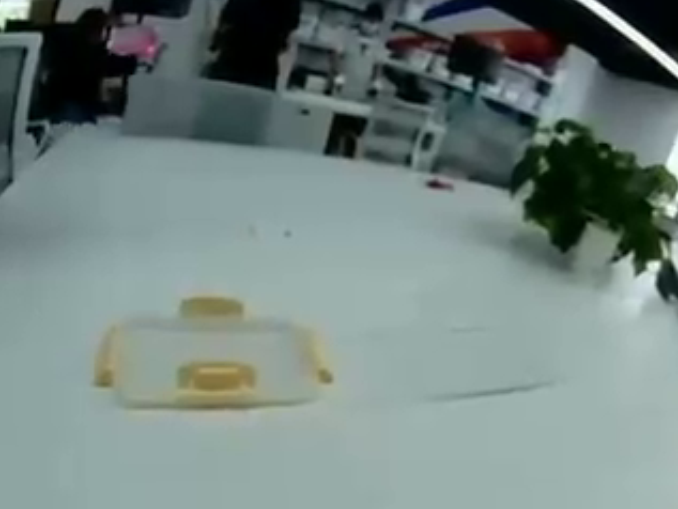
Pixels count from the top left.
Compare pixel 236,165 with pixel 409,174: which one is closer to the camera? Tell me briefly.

Pixel 236,165 is in front.

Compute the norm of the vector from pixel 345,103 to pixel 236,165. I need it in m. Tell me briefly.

Best guess: 2.20 m.

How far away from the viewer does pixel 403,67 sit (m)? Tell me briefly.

Its depth is about 4.99 m.

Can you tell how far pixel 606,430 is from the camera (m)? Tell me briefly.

I'd estimate 0.37 m.

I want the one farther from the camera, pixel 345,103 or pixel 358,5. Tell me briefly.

Pixel 358,5 is deeper.

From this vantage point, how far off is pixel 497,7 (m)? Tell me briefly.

About 4.86 m.

